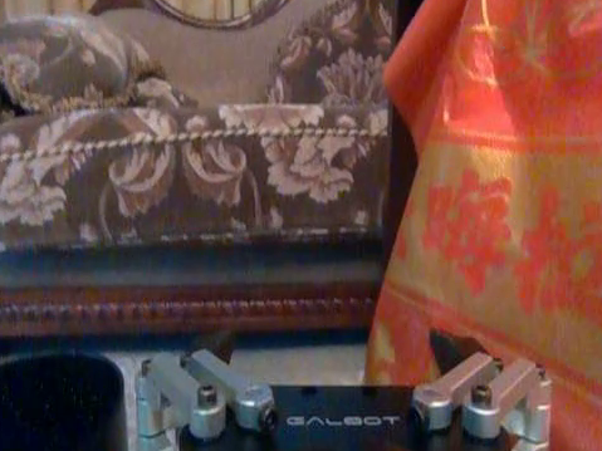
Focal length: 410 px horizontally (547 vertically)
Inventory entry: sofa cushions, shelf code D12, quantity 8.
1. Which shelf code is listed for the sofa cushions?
The shelf code listed is D12.
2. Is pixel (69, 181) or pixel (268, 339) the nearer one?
Pixel (69, 181).
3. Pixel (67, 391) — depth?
Approximately 55.2cm.
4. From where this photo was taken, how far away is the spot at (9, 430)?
Approximately 53.1cm.
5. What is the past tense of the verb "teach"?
The past tense of "teach" is "taught".
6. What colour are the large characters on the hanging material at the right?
The large characters are red.
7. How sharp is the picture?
Somewhat soft and grainy.
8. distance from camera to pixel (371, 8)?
Approximately 149.0cm.
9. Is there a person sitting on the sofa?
No, nobody is sitting there.
